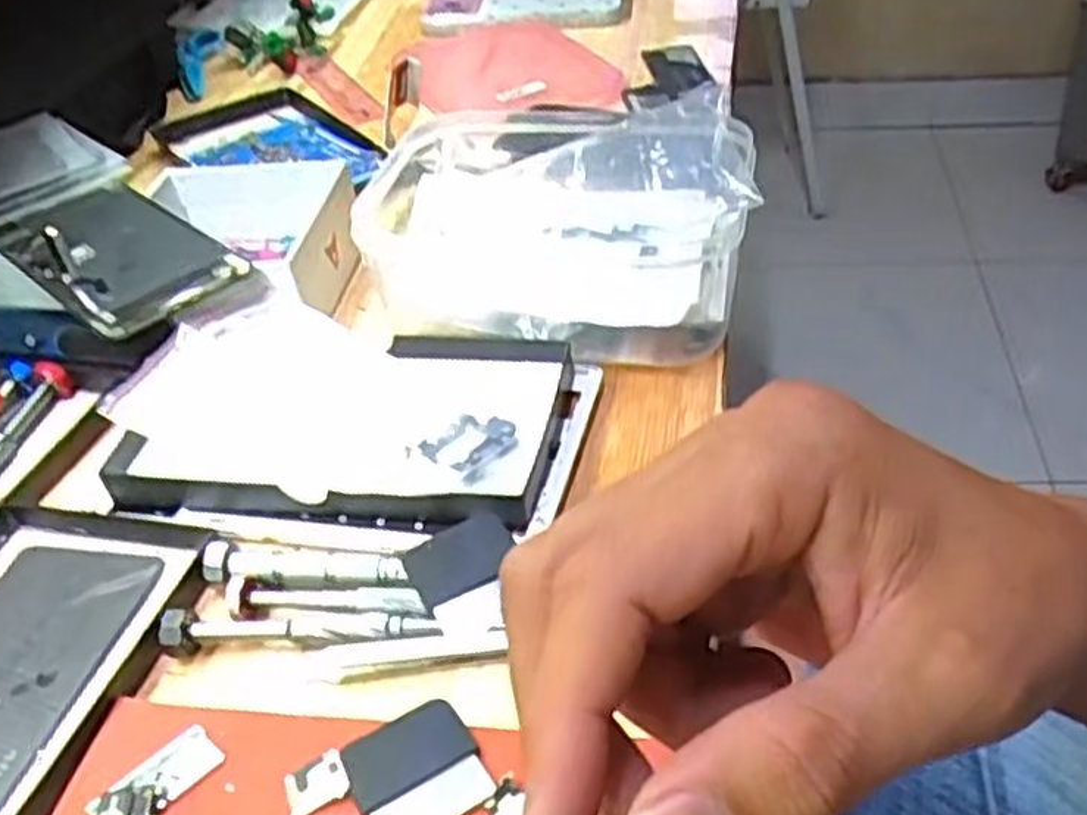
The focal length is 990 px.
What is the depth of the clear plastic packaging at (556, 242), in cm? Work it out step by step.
Edge pixels: (352, 240), (761, 195)
True size ≈ 19.5 cm
Size in the image = √((761 - 352)² + (240 - 195)²) = 411 px
Distance from the camera = focal length · true size / size in the image = 990 · 19.5 / 411 = 47.0 cm
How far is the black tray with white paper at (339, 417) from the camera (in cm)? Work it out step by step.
Edge pixels: (108, 401), (563, 423)
True size ≈ 19.2 cm
Size in the image = √((563 - 108)² + (423 - 401)²) = 456 px
Distance from the camera = focal length · true size / size in the image = 990 · 19.2 / 456 = 41.7 cm
